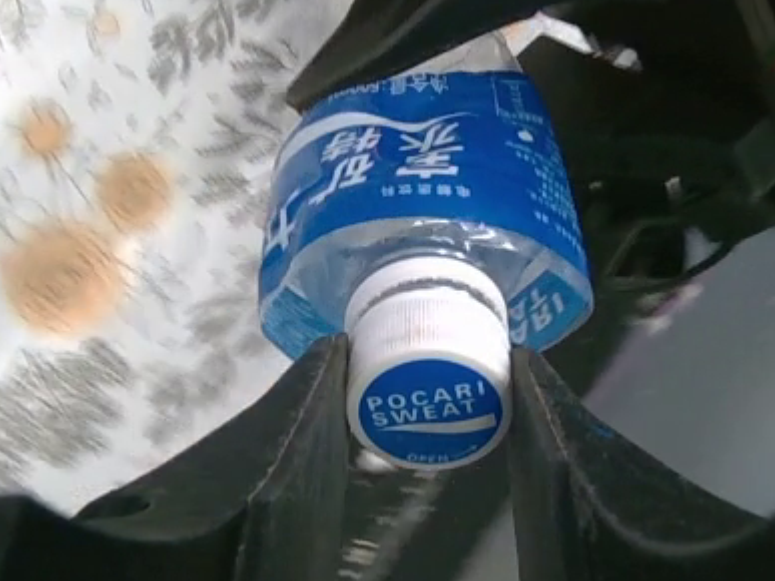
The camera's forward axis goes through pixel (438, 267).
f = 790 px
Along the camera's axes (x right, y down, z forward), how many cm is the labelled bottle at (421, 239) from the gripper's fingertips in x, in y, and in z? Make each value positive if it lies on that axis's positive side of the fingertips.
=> -0.2, -2.4, 0.7
